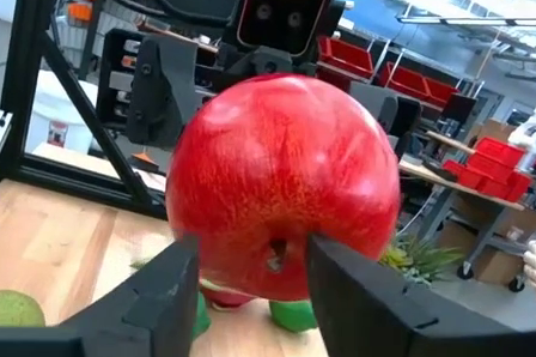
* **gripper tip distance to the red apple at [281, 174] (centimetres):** 2
